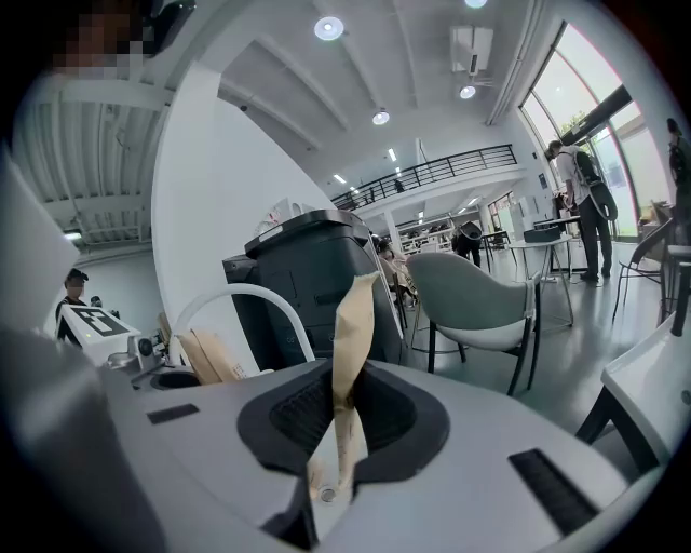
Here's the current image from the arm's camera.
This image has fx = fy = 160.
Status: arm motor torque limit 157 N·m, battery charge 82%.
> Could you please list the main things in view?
Chairs, tables, people, a dark machine, brown paper items, windows, a balcony railing
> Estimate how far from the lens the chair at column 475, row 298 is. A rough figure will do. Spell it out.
Thirty-nine centimetres.
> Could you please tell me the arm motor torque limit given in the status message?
The arm motor torque limit is 157 N·m.
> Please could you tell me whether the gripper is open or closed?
Closed on a tan, paper-like item
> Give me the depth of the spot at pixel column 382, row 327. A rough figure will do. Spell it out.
Sixty-five centimetres.
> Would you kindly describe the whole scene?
This is a fisheye view of a bright, high-ceilinged indoor space with white walls, tall windows and an upper level with a dark railing. A tan, paper-like item stands up in front of the camera, with a dark machine and a green-grey chair beyond it. Several people, tables and other chairs are visible further back.
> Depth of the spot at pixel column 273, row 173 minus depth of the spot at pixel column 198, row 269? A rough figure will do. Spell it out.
One hundred fifty centimetres.
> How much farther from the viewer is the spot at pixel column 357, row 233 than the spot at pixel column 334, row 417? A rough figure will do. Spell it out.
Fifty-six centimetres.
